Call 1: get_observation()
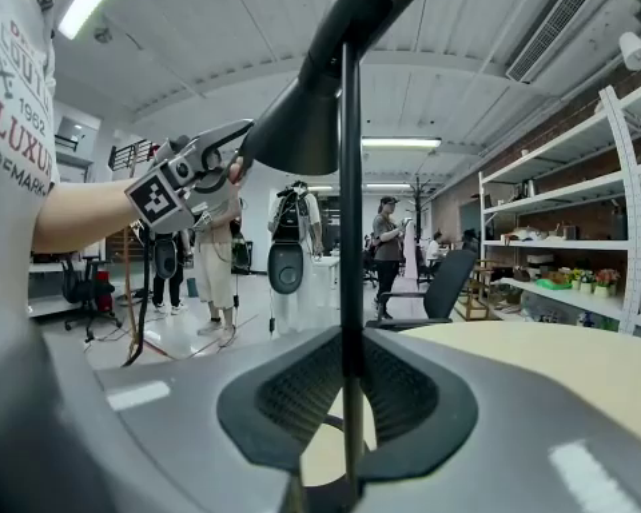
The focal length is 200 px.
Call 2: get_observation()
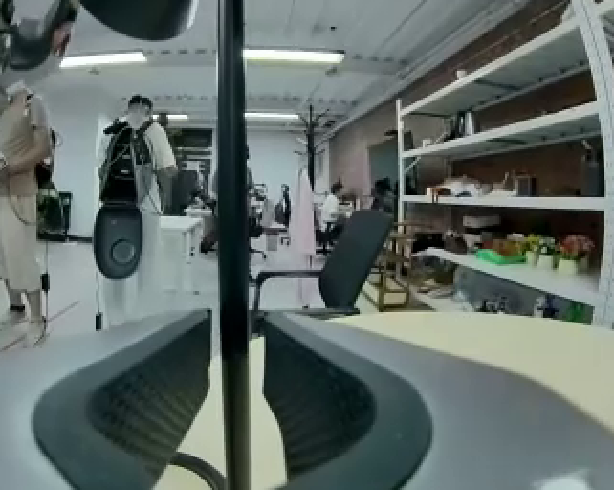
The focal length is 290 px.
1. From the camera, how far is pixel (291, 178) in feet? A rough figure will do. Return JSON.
{"value_ft": 15}
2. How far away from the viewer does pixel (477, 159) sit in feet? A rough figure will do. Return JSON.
{"value_ft": 8}
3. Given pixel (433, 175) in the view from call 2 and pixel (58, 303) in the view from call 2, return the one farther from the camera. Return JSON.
{"value": "pixel (433, 175) in the view from call 2"}
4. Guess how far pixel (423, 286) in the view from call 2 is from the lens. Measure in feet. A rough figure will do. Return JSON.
{"value_ft": 9}
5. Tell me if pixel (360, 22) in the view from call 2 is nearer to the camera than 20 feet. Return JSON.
{"value": true}
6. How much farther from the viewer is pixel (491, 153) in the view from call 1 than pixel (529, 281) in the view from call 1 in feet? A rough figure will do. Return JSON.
{"value_ft": 3}
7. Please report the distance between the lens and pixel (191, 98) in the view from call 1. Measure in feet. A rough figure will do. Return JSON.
{"value_ft": 6}
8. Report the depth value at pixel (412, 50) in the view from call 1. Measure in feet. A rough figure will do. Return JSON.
{"value_ft": 4}
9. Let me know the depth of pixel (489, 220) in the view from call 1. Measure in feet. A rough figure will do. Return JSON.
{"value_ft": 7}
